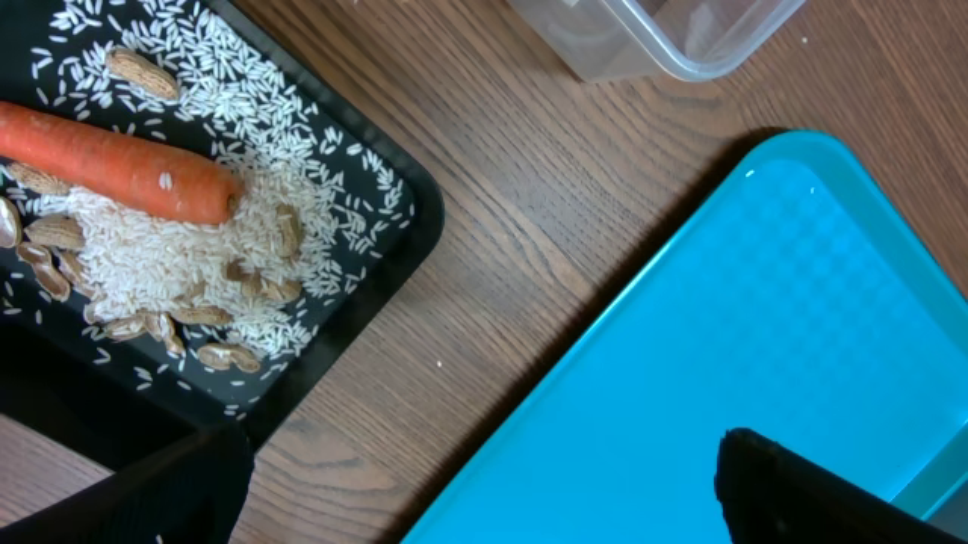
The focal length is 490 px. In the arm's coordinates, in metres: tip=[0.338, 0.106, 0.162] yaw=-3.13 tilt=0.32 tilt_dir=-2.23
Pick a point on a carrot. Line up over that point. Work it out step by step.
Carrot: at (126, 166)
Spot straight below the gripper: (419, 271)
Gap right in the picture ≈ -0.119 m
Gap up in the picture ≈ 0.052 m
Picture right, in the arm's axes = (cos(yaw), sin(yaw)) = (cos(-3.13), sin(-3.13)) = (-1.000, -0.012)
Picture up, in the arm's axes = (-sin(yaw), cos(yaw)) = (0.012, -1.000)
Move = gap right · picture right + gap up · picture up = -0.119 · (-1.000, -0.012) + 0.052 · (0.012, -1.000) = (0.120, -0.051) m
Target = tip + move = (0.338, 0.106) + (0.120, -0.051) = (0.458, 0.055) m
Length of the move = √(0.120² + (-0.051)²) = 0.130 m
Lined up before the move (within 0.02 m)? 0.130 ≥ 0.02, so no
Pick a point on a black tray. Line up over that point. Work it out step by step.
Black tray: at (71, 398)
Spot straight below the gripper: (419, 271)
Gap right in the picture ≈ -0.161 m
Gap up in the picture ≈ -0.051 m
Picture right, in the arm's axes = (cos(yaw), sin(yaw)) = (cos(-3.13), sin(-3.13)) = (-1.000, -0.012)
Picture up, in the arm's axes = (-sin(yaw), cos(yaw)) = (0.012, -1.000)
Move = gap right · picture right + gap up · picture up = -0.161 · (-1.000, -0.012) + (-0.051) · (0.012, -1.000) = (0.160, 0.053) m
Target = tip + move = (0.338, 0.106) + (0.160, 0.053) = (0.498, 0.159) m
Length of the move = √(0.160² + 0.053²) = 0.169 m
Lined up before the move (within 0.02 m)? 0.169 ≥ 0.02, so no
